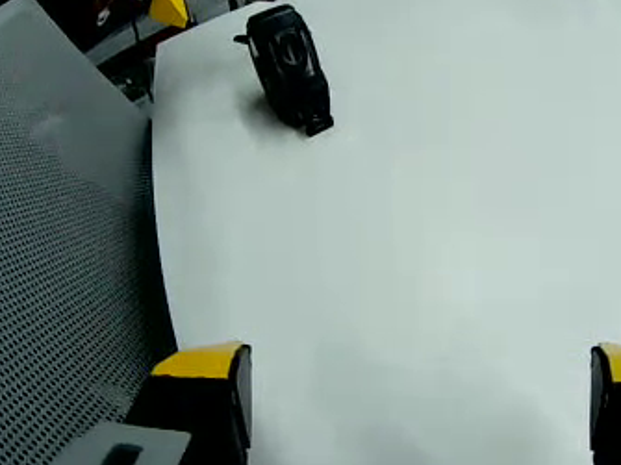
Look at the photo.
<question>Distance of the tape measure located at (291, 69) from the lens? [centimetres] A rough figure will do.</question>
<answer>28</answer>
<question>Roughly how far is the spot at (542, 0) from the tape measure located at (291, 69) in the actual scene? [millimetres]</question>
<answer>383</answer>
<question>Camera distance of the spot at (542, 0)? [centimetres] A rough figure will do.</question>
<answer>39</answer>
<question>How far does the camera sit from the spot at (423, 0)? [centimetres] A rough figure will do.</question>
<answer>44</answer>
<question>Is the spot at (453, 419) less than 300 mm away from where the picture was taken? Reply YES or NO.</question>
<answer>YES</answer>
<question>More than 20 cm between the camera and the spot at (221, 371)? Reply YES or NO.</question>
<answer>NO</answer>
